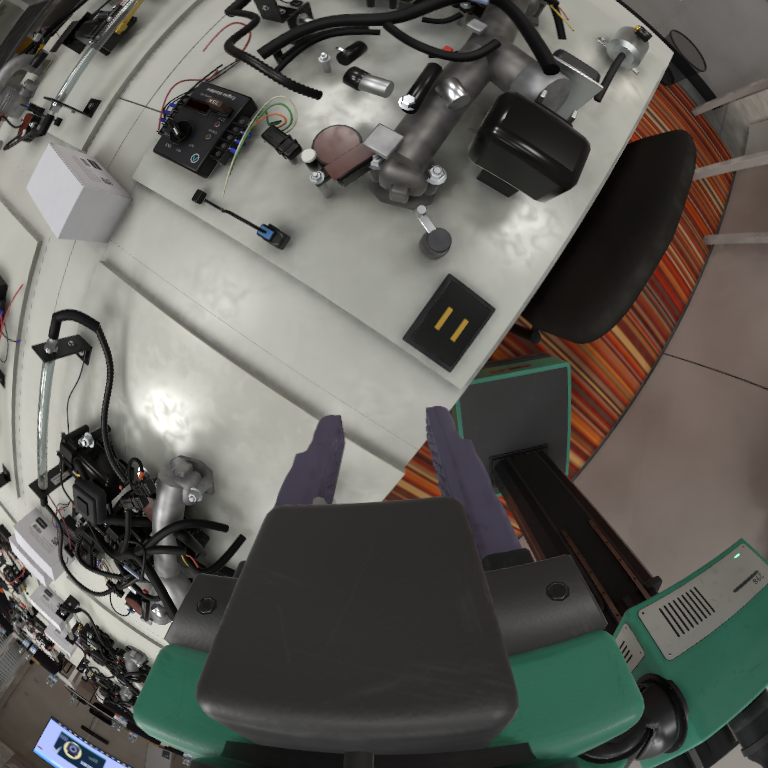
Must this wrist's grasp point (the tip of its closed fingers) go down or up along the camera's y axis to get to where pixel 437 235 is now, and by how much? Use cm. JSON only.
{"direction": "up", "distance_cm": 16.7}

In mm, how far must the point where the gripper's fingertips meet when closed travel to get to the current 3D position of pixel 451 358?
250

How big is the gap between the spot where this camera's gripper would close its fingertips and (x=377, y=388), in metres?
0.271

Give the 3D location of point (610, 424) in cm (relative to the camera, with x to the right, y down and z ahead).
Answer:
(102.1, 18.3, 125.2)

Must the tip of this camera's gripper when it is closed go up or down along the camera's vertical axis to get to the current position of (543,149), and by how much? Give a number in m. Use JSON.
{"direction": "up", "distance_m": 0.228}

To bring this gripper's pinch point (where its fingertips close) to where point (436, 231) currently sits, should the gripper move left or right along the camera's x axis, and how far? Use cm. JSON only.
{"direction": "right", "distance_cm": 5.1}

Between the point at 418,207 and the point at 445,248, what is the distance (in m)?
0.049

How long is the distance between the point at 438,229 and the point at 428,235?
12 millimetres

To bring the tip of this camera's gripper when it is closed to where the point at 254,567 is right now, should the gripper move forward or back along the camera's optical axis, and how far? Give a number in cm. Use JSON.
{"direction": "back", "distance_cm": 13.1}

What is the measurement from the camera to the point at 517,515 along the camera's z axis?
79.4 cm

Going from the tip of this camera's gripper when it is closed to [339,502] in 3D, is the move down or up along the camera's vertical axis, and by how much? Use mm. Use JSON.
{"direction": "down", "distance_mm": 155}

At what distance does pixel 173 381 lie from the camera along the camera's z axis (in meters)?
0.420

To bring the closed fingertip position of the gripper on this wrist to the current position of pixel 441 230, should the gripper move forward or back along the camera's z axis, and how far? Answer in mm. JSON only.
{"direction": "forward", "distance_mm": 133}

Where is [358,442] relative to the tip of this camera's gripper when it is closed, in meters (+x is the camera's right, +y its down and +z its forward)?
(-0.035, 0.059, 0.284)

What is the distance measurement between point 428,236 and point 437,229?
0.012 metres

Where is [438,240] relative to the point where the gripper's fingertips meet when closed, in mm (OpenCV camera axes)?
(53, -162, 136)

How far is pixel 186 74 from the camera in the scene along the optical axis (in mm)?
299

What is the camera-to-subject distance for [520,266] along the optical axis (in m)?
0.380

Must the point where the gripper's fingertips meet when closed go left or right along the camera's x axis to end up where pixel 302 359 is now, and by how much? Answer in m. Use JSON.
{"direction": "left", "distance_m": 0.108}

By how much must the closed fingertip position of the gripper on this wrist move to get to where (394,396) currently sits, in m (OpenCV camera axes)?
(0.014, -0.005, 0.274)
